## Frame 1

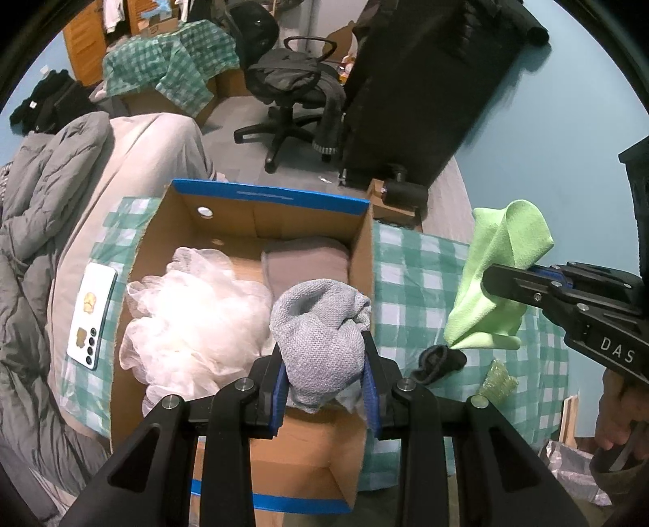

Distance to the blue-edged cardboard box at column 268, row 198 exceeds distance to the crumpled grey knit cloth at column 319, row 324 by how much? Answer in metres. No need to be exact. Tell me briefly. Around 0.16 m, I think.
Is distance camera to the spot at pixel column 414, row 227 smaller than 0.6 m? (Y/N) N
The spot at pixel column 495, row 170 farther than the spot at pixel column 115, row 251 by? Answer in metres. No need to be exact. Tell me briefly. Roughly 0.37 m farther from the camera.
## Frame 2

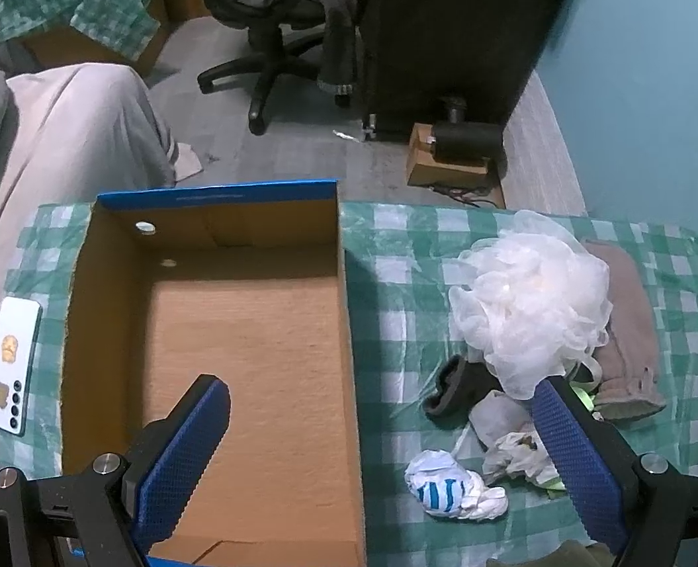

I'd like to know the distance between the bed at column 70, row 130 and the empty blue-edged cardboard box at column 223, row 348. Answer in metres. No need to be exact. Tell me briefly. Around 0.85 m, point to point.
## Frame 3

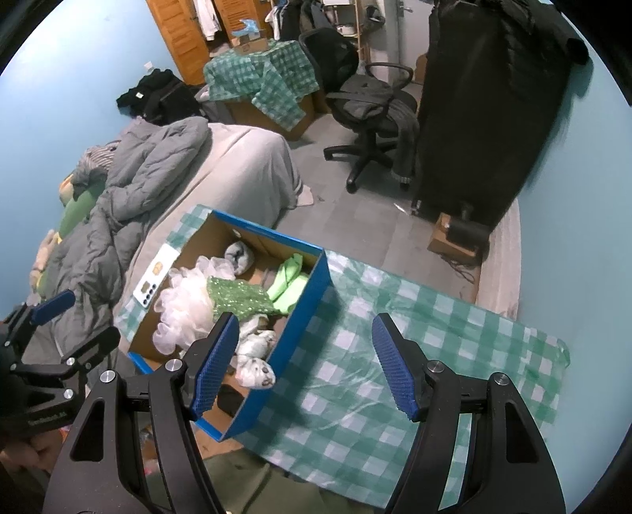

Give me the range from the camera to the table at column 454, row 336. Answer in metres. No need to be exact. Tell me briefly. Close to 0.34 m.
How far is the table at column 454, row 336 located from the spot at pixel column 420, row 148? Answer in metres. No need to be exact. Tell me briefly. It's about 0.83 m.
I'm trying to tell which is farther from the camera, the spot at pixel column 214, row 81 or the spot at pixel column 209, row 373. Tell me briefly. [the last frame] The spot at pixel column 214, row 81 lies farther out.
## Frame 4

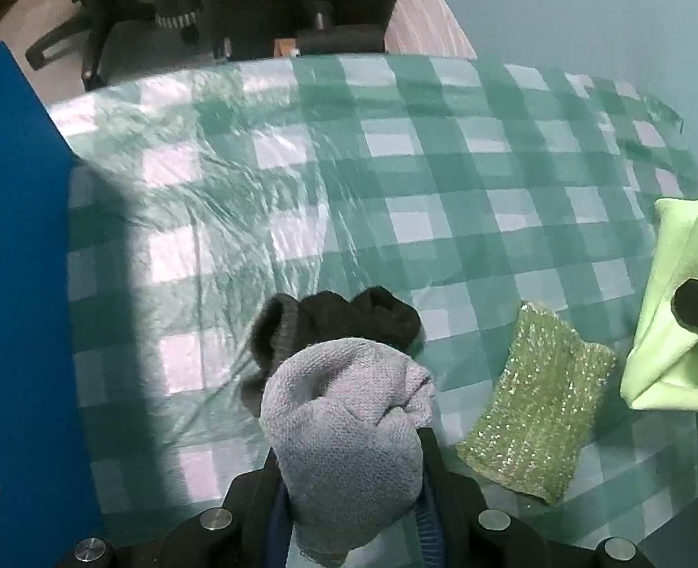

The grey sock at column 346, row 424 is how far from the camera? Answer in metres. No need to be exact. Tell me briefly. About 0.09 m from the camera.
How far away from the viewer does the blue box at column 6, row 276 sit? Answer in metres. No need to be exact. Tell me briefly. The blue box at column 6, row 276 sits about 0.14 m away.
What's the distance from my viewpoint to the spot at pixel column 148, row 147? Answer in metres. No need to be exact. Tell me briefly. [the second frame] Maybe 1.09 m.
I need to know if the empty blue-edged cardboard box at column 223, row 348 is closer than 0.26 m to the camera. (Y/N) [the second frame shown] N
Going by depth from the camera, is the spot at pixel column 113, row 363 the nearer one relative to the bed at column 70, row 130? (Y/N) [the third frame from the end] Y
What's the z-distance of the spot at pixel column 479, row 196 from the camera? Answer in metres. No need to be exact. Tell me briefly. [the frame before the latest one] 0.88 m from the camera.
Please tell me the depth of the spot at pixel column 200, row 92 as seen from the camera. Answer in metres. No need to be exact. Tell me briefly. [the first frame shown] Around 1.01 m.
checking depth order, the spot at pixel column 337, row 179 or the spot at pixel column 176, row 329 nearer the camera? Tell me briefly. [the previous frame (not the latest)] The closer one is the spot at pixel column 176, row 329.
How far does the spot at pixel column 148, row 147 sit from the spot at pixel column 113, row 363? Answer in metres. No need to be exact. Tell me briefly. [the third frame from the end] That's roughly 0.99 m.
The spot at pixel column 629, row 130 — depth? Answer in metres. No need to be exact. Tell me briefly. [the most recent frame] Roughly 0.32 m.
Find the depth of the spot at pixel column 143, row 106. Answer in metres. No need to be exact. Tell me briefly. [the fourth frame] Estimated at 0.25 m.
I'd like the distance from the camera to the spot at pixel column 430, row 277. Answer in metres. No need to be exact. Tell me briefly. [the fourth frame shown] I'd say 0.24 m.
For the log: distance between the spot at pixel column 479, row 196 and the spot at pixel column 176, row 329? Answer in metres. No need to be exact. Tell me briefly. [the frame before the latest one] ~1.19 m
